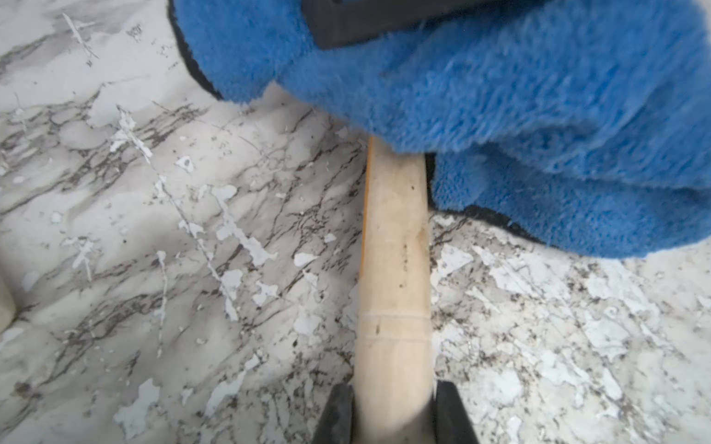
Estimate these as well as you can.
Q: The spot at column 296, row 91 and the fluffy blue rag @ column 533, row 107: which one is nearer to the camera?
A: Of the fluffy blue rag @ column 533, row 107 and the spot at column 296, row 91, the one nearer the lens is the fluffy blue rag @ column 533, row 107.
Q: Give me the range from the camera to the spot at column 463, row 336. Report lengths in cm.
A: The range from the camera to the spot at column 463, row 336 is 12.0 centimetres.
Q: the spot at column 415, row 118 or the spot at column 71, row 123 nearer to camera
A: Depth-wise, of the spot at column 415, row 118 and the spot at column 71, row 123, the nearer is the spot at column 415, row 118.
